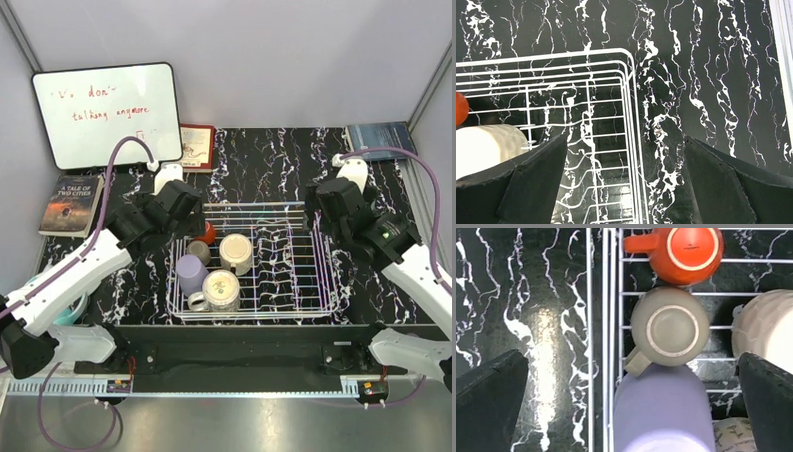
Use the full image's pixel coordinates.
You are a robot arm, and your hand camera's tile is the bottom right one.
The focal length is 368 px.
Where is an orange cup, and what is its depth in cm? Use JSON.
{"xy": [687, 249], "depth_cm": 27.3}
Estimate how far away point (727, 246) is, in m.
0.355
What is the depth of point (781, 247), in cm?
35.6
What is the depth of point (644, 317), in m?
0.280
